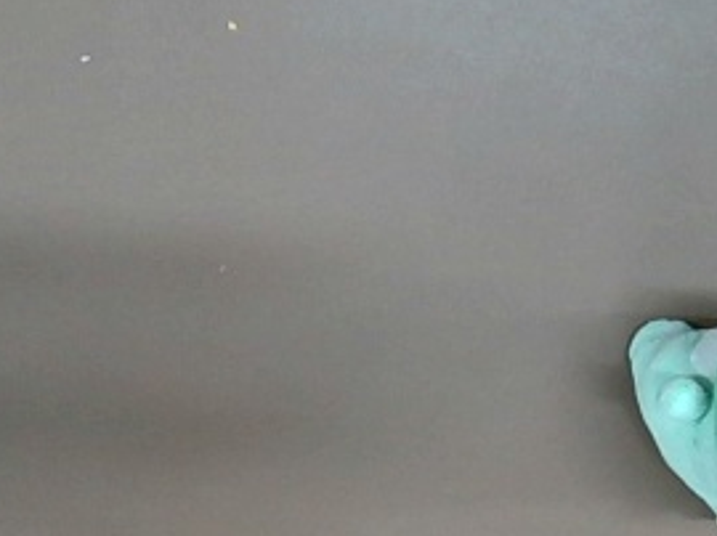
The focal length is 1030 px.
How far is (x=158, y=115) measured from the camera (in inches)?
22.82

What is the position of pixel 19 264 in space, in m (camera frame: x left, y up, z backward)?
(0.195, 0.002, -0.592)

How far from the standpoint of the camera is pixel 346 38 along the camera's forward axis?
1.883ft

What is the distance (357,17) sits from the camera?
1.877 ft

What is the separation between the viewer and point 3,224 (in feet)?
1.931

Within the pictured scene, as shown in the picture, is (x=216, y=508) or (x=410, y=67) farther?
(x=216, y=508)

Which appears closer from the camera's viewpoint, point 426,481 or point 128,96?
point 128,96

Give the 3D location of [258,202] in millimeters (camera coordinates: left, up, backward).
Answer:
(57, 36, -588)

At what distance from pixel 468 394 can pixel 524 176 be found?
13.1 centimetres

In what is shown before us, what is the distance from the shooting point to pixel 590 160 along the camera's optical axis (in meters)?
0.586

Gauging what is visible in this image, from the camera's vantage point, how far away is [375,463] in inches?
24.18

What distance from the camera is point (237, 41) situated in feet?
1.882

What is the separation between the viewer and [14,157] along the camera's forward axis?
0.583m

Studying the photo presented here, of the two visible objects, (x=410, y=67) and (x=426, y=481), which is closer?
(x=410, y=67)

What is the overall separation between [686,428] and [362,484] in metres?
0.198

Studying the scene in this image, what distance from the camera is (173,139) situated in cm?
58.2

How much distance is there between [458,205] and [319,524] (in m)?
0.210

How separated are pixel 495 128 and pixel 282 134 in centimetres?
11.8

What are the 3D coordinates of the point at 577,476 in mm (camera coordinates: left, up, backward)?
(-133, -127, -617)

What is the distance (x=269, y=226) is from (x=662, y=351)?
229mm

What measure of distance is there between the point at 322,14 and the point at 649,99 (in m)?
0.186
